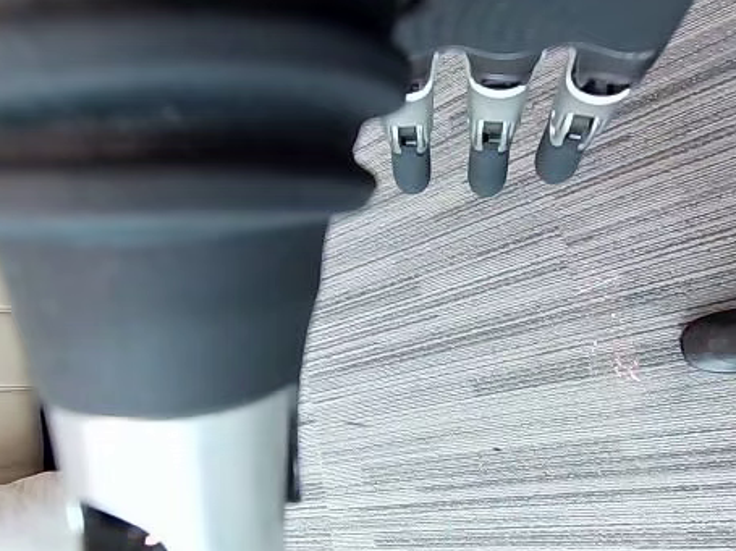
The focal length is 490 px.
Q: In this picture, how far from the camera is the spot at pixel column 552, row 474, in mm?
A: It's roughly 574 millimeters from the lens.
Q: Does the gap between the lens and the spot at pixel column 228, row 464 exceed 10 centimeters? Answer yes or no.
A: no
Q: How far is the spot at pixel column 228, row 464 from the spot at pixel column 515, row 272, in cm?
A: Somewhere around 59.6 centimeters.
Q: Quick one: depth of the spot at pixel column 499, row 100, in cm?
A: It's roughly 13.6 centimeters from the lens.
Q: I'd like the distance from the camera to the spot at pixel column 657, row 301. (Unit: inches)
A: Around 20.3 inches.
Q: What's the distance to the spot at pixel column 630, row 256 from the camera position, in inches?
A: The spot at pixel column 630, row 256 sits about 20.9 inches away.
